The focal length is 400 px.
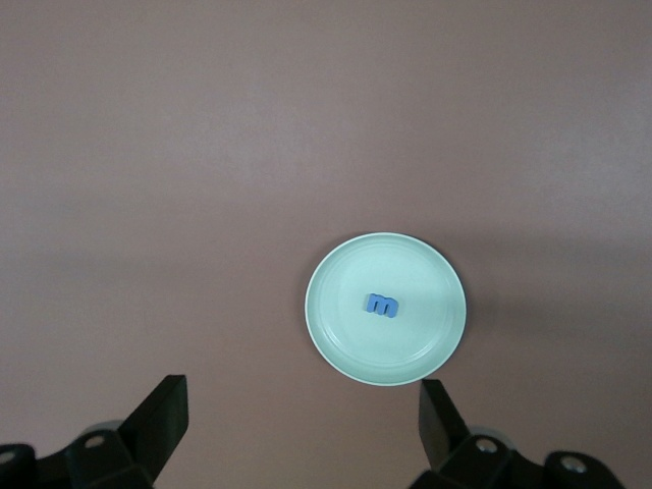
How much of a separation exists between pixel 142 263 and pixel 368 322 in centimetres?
32.7

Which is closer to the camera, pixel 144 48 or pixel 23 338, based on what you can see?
pixel 144 48

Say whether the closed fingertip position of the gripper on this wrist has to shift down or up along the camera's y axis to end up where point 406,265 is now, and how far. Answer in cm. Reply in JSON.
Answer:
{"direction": "up", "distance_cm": 4.1}

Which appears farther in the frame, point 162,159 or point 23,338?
point 23,338

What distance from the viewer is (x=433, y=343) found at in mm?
507

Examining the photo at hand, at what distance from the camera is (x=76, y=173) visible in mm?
547

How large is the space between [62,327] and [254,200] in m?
0.36

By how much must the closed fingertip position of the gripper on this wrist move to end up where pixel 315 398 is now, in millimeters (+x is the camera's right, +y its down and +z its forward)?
(-9, 149, 390)

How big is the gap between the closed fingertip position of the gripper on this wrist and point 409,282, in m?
0.36

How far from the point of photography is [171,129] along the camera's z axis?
20.49 inches

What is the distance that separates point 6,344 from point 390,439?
1.968 ft

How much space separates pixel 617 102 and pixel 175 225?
0.56 m

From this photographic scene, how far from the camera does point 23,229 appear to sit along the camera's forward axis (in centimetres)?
57.2

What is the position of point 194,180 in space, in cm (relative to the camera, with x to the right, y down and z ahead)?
(-18.1, -9.1, 52.7)

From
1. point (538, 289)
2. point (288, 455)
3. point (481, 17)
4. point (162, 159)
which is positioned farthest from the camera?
point (288, 455)

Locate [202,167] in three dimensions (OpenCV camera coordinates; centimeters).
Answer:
(-16.9, -10.8, 52.3)

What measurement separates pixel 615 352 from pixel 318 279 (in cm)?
38.5

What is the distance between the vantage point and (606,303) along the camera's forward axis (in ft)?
1.59

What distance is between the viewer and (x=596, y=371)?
0.50m

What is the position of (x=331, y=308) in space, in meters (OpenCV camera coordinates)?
(0.003, 0.078, 0.524)

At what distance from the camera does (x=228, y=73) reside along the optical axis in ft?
1.64

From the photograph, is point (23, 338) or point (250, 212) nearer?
point (250, 212)

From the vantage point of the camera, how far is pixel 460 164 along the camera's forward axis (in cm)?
48.0

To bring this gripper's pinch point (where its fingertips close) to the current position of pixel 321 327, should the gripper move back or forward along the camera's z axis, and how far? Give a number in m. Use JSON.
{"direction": "forward", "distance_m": 0.359}

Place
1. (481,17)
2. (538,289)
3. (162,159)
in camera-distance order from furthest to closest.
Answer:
(162,159)
(538,289)
(481,17)

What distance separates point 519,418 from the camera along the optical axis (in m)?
0.52

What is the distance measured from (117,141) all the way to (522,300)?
0.57m
